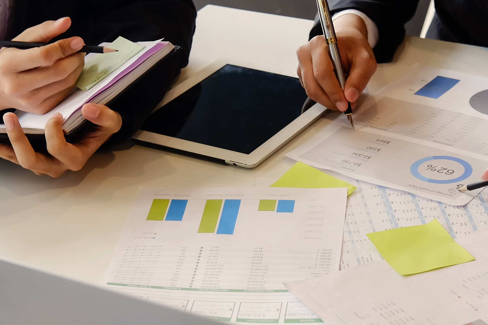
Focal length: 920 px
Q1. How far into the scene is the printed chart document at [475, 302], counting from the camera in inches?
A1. about 27.0 inches

